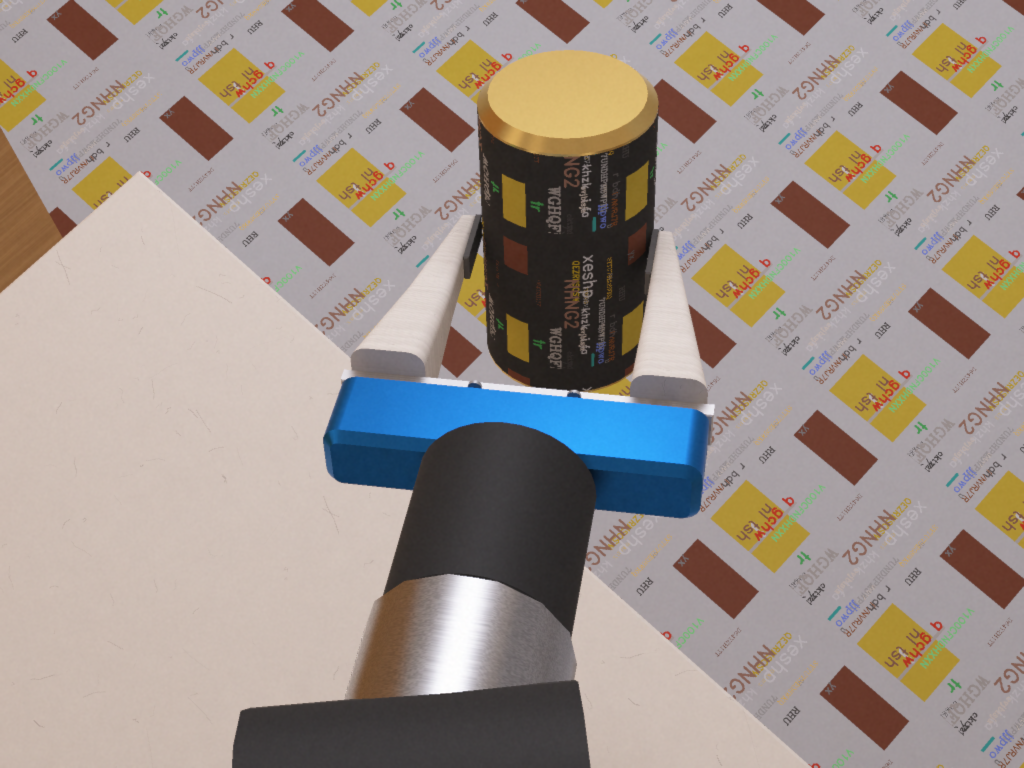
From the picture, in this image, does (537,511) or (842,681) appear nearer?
(537,511)

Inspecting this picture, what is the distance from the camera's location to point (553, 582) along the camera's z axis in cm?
51.4

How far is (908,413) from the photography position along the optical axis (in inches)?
66.92

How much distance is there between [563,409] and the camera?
1.893ft

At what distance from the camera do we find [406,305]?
620 mm

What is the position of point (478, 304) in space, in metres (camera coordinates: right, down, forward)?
(-0.034, -0.080, 1.747)

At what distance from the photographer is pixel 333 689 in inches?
34.69

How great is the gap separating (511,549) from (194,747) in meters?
0.415

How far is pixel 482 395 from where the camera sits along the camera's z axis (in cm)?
58.3

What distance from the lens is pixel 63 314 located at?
959 millimetres

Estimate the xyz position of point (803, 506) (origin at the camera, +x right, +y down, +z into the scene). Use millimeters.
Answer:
(279, 117, 1666)

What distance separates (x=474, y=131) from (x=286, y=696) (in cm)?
103.4

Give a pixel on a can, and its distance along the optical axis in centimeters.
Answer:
[566, 216], 62.6 centimeters

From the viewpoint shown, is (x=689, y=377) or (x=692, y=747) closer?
(x=689, y=377)

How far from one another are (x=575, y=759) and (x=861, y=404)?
1.308 meters

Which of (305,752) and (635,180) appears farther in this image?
(635,180)

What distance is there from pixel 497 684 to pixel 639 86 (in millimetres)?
252

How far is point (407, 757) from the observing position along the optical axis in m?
0.442
